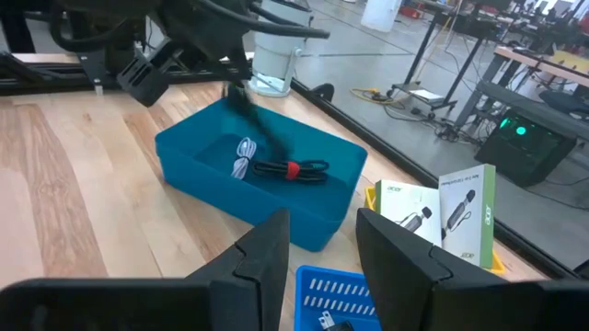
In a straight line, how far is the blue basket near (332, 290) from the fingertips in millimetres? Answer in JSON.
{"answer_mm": 203}
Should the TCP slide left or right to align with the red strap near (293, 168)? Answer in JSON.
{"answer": "left"}
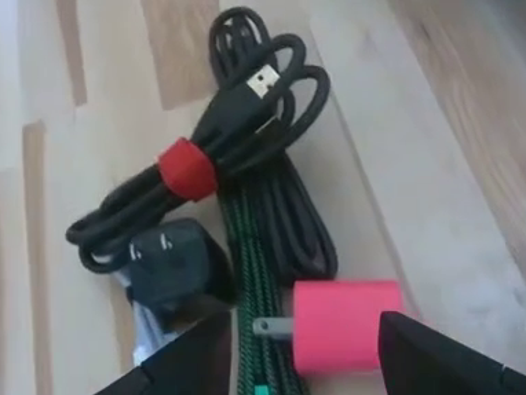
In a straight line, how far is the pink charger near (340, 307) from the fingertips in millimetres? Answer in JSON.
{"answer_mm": 52}
